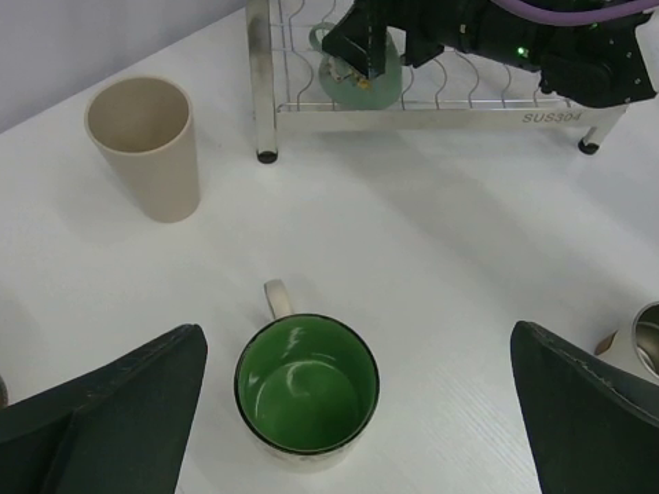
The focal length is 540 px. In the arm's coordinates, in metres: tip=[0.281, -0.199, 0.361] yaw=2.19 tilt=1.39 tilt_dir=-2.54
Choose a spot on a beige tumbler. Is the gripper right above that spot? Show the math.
Beige tumbler: pixel (139, 119)
Spot straight below the gripper: (329, 493)
Offset right in the image ≈ -0.186 m
Offset up in the image ≈ 0.304 m
Image right, in the arm's axes = (cos(yaw), sin(yaw)) = (cos(2.19), sin(2.19)) = (-0.580, 0.814)
Image up, in the arm's axes = (-sin(yaw), cos(yaw)) = (-0.814, -0.580)
Move = offset right × image right + offset up × image up = -0.186 × (-0.580, 0.814) + 0.304 × (-0.814, -0.580) = (-0.140, -0.328) m
New position = tip + move = (0.281, -0.199) + (-0.140, -0.328) = (0.141, -0.527) m
Length of the move = √((-0.140)² + (-0.328)²) = 0.357 m
Lined up (within 0.02 m)? 0.357 ≥ 0.02, so no
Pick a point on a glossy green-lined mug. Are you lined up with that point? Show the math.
Glossy green-lined mug: pixel (307, 373)
Spot straight below the gripper: (329, 493)
Offset right in the image ≈ -0.022 m
Offset up in the image ≈ 0.098 m
Image right, in the arm's axes = (cos(yaw), sin(yaw)) = (cos(2.19), sin(2.19)) = (-0.580, 0.814)
Image up, in the arm's axes = (-sin(yaw), cos(yaw)) = (-0.814, -0.580)
Move = offset right × image right + offset up × image up = -0.022 × (-0.580, 0.814) + 0.098 × (-0.814, -0.580) = (-0.067, -0.075) m
New position = tip + move = (0.281, -0.199) + (-0.067, -0.075) = (0.214, -0.274) m
Length of the move = √((-0.067)² + (-0.075)²) = 0.101 m
Lined up (within 0.02 m)? 0.101 ≥ 0.02, so no
